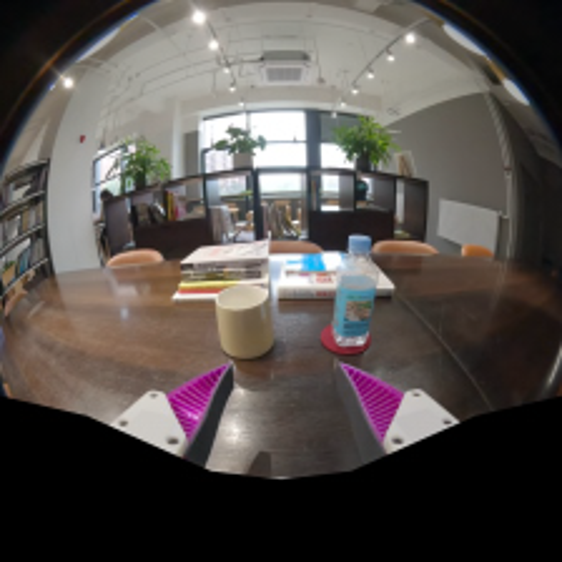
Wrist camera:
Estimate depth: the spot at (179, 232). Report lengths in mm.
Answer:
1583 millimetres
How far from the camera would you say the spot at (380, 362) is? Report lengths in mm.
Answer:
295 millimetres
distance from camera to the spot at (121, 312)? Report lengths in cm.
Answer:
44.9 centimetres
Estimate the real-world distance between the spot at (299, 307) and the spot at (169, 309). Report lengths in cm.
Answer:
30.5 centimetres
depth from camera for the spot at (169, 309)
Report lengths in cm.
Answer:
46.8 centimetres
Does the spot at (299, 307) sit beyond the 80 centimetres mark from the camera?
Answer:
nope
